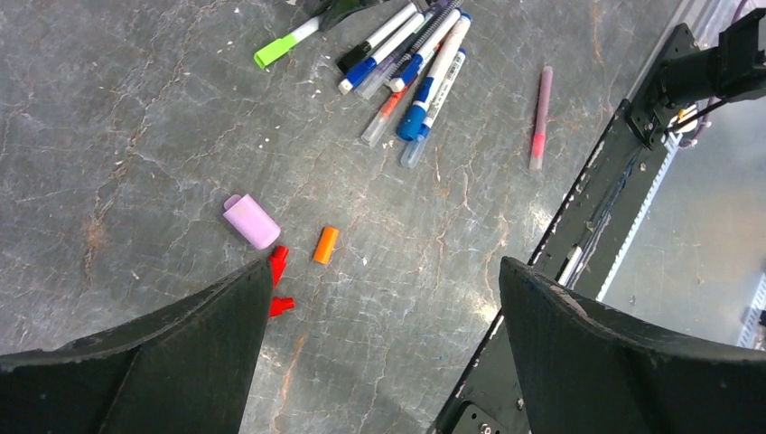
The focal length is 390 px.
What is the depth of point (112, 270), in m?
0.265
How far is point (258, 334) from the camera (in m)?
0.133
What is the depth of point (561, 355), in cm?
9.5
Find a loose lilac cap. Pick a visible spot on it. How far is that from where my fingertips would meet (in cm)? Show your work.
Where the fingertips would meet: pixel (383, 267), depth ≈ 14.9 cm
Loose lilac cap: pixel (252, 221), depth ≈ 28.9 cm
Ahead = object depth - fingertip depth = 28.9 - 14.9 = 14.0 cm
Right of the fingertips ≈ -9.9 cm
Down from the fingertips ≈ -1.6 cm
Total distance = sqrt(ahead^2 + right^2 + down^2) = sqrt(14.0^2 + (-9.9)^2 + (-1.6)^2) = 17.2 cm
